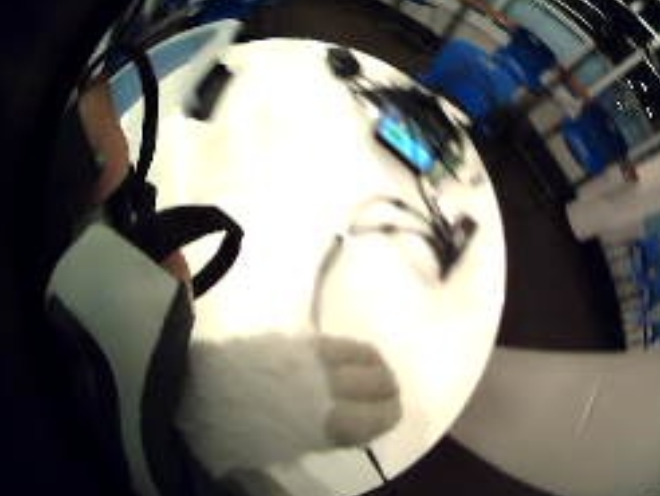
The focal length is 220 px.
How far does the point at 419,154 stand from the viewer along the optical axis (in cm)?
30.3

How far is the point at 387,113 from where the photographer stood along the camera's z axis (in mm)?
310

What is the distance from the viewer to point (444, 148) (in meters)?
0.30

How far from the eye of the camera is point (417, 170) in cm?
33.3
